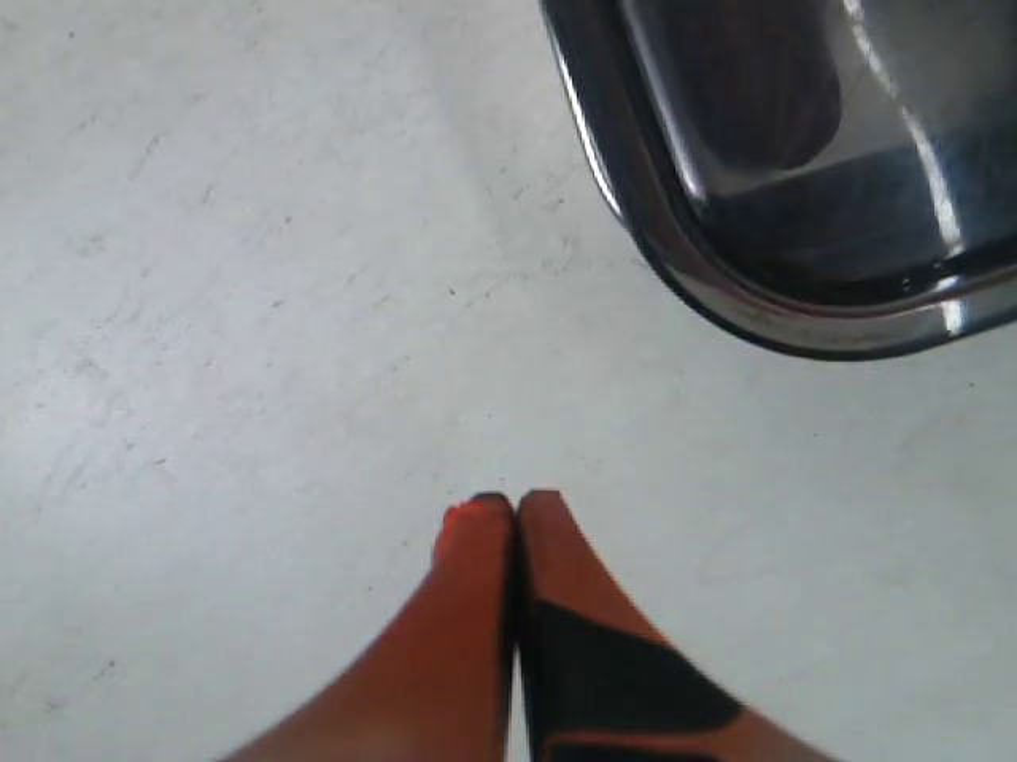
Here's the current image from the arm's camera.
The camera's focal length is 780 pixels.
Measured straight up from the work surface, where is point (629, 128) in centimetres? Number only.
7.5
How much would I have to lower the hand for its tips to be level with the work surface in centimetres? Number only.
10.2
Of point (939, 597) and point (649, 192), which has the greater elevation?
point (649, 192)
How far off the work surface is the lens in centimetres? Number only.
21.3
